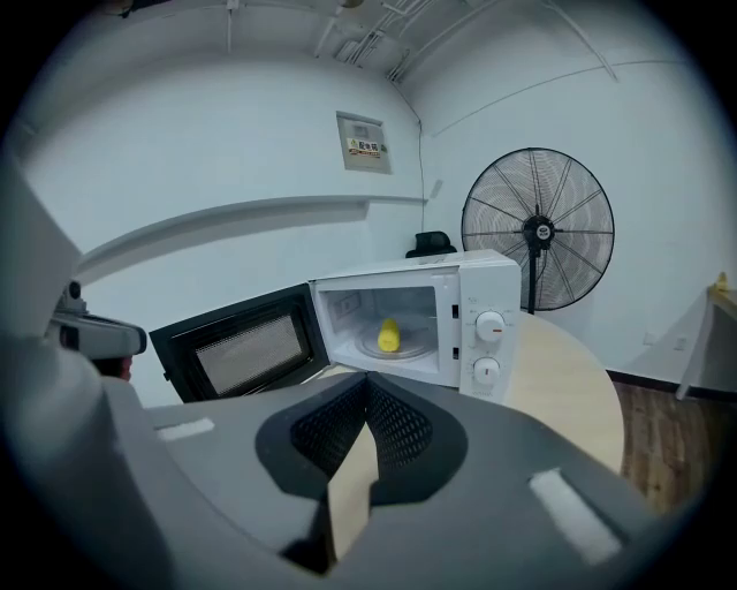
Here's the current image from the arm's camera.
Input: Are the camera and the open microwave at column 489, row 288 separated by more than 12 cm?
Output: yep
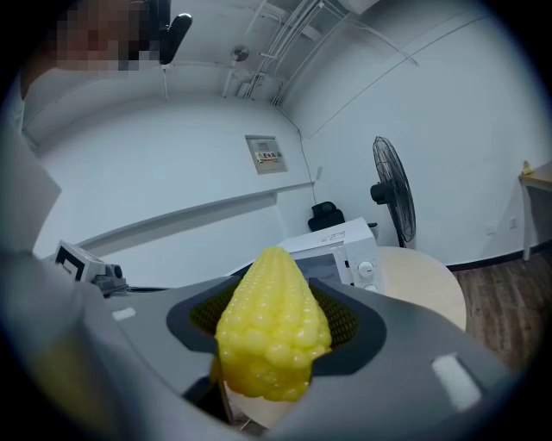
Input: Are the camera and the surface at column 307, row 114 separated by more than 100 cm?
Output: yep
